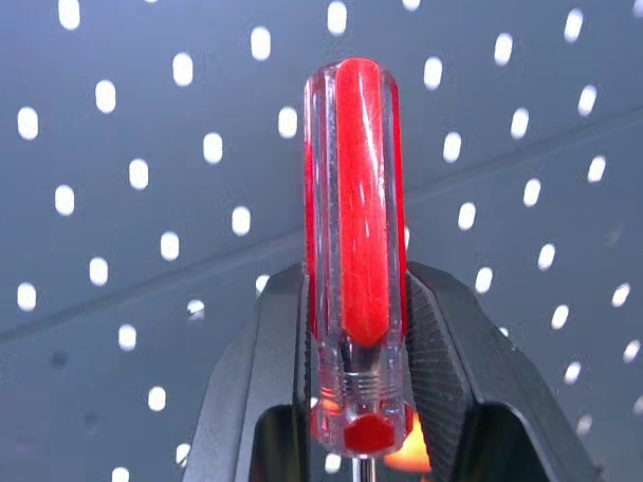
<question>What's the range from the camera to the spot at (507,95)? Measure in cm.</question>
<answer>14 cm</answer>
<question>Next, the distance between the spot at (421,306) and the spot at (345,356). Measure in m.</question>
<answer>0.02 m</answer>
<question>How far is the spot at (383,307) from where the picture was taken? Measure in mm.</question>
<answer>82 mm</answer>
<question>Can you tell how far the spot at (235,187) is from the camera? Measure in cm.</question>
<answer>14 cm</answer>
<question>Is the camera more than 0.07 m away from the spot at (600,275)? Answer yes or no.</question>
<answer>yes</answer>
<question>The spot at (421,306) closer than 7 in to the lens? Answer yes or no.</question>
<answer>yes</answer>
